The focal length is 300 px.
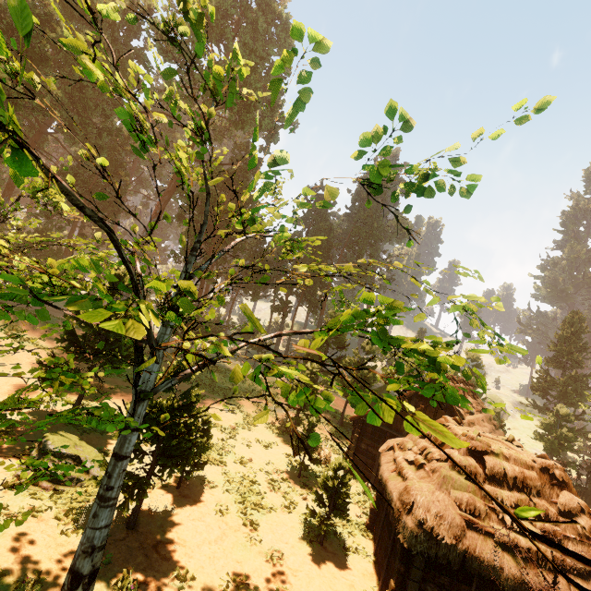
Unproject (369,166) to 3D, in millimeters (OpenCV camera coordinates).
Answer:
(1132, -1962, 4500)

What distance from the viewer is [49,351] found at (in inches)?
936

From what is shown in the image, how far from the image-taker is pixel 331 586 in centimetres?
1067

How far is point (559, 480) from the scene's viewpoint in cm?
1005

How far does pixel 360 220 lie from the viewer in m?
63.9

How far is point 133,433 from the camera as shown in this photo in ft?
19.8

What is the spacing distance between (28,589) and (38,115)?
145ft

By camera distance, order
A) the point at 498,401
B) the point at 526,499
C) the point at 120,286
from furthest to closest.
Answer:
the point at 498,401
the point at 526,499
the point at 120,286

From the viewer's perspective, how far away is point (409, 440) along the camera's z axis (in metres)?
14.2

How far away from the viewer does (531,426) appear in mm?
63719

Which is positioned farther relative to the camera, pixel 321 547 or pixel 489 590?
pixel 321 547

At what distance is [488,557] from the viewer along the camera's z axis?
8406 mm

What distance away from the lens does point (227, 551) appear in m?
11.0

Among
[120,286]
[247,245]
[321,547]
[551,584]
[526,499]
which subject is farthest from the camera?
[247,245]

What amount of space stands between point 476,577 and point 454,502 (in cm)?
197

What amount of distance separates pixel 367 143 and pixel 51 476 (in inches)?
601

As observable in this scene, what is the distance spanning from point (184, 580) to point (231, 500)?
4555mm

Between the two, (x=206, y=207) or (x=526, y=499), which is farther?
(x=526, y=499)

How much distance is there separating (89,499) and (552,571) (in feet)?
50.3

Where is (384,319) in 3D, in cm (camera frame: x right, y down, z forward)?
(168, 45, 559)

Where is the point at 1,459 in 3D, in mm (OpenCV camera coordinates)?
(-11602, 6466, 11656)

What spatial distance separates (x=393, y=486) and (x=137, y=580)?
28.5ft

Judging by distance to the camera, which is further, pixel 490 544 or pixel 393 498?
pixel 393 498
